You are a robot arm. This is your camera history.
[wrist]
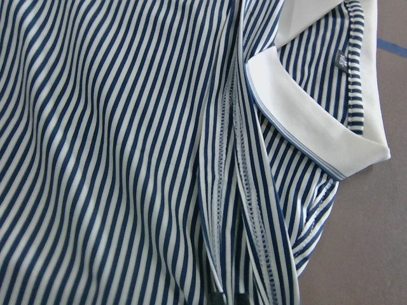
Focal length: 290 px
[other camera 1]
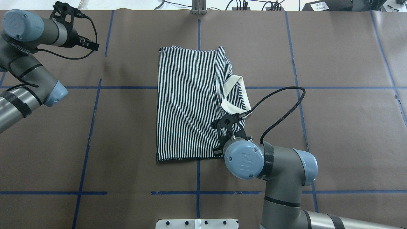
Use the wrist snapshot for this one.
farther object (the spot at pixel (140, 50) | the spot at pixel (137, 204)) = spot at pixel (140, 50)
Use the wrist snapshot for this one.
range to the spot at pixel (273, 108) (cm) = 21.1
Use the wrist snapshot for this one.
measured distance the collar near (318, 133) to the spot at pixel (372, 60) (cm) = 8.6
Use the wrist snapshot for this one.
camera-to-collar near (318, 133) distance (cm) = 20.7
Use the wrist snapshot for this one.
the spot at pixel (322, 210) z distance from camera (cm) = 20.0
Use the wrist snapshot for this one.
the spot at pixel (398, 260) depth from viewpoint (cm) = 20.1
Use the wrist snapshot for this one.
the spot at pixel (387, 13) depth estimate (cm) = 26.9
